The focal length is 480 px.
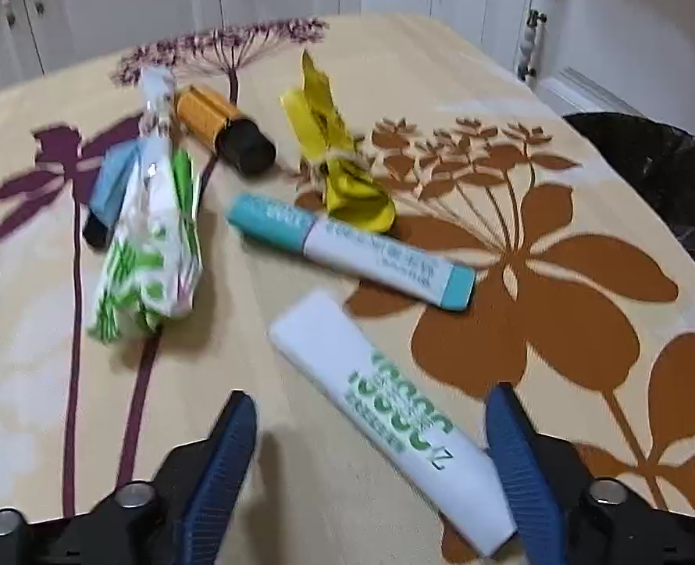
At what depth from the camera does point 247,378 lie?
0.141m

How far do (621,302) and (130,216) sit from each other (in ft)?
0.591

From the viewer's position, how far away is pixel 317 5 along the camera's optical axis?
1.024 metres

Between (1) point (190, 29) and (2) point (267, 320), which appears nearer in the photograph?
(2) point (267, 320)

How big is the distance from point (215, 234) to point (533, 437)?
13.8 centimetres

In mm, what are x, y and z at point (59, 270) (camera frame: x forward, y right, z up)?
(171, -118, 5)

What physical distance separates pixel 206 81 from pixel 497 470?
0.901 feet

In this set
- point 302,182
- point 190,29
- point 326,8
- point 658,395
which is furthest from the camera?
point 326,8

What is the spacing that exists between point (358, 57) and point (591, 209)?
0.607 feet

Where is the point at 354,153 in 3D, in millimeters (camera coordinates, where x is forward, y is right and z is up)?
(191, 2, 53)

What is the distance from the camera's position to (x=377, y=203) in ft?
0.582

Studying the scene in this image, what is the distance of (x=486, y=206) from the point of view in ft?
0.621

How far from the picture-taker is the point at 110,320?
134 mm

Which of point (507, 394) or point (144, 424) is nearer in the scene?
point (507, 394)

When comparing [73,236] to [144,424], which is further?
[73,236]

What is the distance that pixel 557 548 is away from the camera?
6.3 cm

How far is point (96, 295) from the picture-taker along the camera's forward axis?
13.8cm

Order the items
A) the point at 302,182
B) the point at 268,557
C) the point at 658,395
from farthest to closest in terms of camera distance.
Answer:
1. the point at 302,182
2. the point at 658,395
3. the point at 268,557

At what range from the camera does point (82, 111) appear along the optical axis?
265 millimetres

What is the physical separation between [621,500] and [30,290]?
204 mm

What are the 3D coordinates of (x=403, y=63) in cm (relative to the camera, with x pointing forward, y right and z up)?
(28.5, 3.5, 14.1)

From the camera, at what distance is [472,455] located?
0.361 feet

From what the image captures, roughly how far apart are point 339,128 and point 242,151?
42 millimetres
